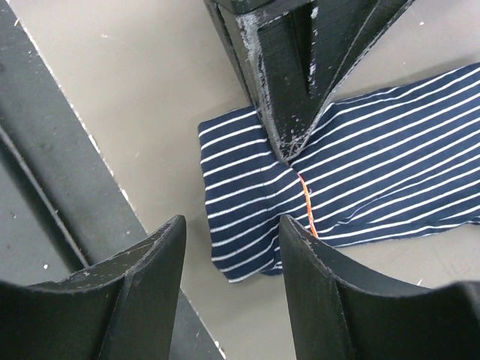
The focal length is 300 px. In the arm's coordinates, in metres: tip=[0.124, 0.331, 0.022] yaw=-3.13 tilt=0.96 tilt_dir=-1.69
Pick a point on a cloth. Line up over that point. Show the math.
Cloth: at (387, 165)
Where the gripper would land: (232, 222)
Gap right in the picture ≈ 0.087 m
Gap up in the picture ≈ 0.032 m
Picture right, in the arm's axes = (cos(yaw), sin(yaw)) = (cos(-3.13), sin(-3.13)) = (-1.000, -0.012)
Picture up, in the arm's axes = (-sin(yaw), cos(yaw)) = (0.012, -1.000)
Move = gap right × picture right + gap up × picture up = 0.087 × (-1.000, -0.012) + 0.032 × (0.012, -1.000) = (-0.087, -0.033) m
Target = tip + move = (0.124, 0.331) + (-0.087, -0.033) = (0.037, 0.298) m
Distance to move = √((-0.087)² + (-0.033)²) = 0.093 m
Already lined up (within 0.02 m)? 0.093 ≥ 0.02, so no
